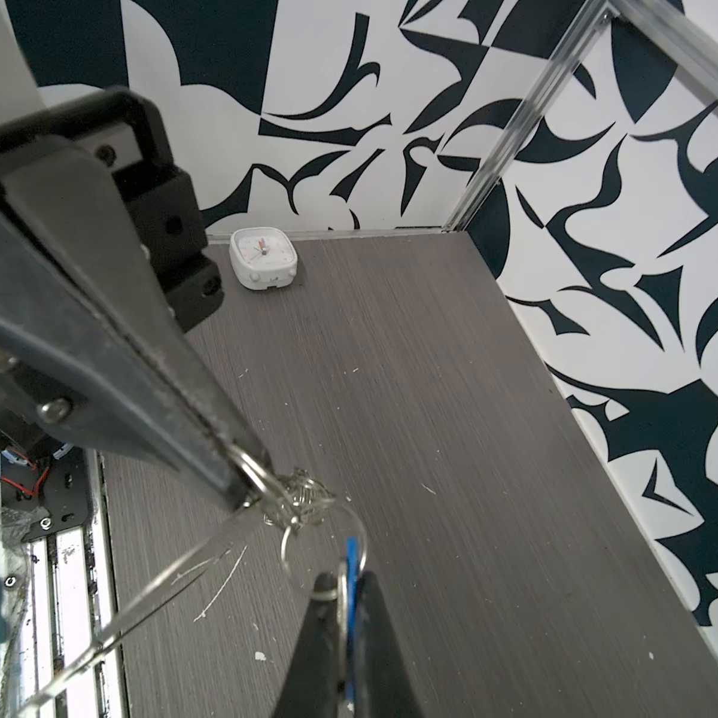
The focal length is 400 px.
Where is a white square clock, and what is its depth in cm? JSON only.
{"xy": [265, 260], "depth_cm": 58.9}
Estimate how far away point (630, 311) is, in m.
0.632
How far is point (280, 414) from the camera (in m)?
0.527
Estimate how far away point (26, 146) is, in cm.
9.3
